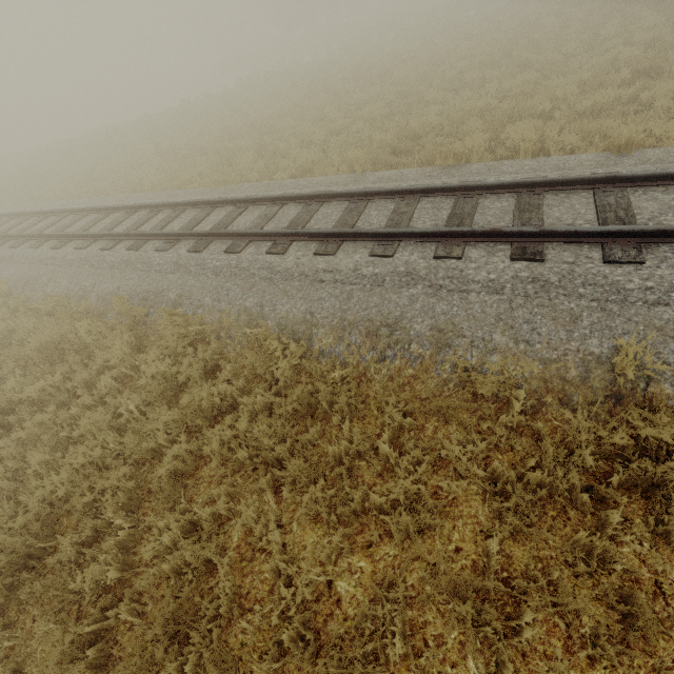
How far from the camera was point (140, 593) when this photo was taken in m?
3.66

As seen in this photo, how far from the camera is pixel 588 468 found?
3.37m

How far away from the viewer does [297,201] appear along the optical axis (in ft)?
25.7

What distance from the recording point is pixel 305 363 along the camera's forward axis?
16.3 ft

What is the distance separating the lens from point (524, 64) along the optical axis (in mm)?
12523

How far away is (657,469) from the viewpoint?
9.48 feet

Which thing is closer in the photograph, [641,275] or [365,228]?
[641,275]

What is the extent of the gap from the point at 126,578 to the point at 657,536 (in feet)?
17.5

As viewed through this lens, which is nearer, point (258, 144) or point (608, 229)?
point (608, 229)

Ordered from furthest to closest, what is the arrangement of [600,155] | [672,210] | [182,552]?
1. [600,155]
2. [672,210]
3. [182,552]

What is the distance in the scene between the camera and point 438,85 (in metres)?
13.5

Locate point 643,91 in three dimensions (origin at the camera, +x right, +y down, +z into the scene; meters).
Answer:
(7.69, -6.16, 8.44)

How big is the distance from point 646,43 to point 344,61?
17424 millimetres

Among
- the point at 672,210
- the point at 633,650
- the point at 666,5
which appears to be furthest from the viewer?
the point at 666,5

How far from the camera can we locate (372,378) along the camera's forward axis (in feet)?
15.5

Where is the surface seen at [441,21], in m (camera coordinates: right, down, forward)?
(7.54, -22.70, 24.25)

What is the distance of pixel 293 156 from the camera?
37.6 feet

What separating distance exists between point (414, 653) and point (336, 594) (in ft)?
2.61

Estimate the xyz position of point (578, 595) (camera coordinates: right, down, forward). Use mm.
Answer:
(2041, 2183, 2846)

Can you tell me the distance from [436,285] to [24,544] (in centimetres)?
620

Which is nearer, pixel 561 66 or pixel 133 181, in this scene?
pixel 561 66
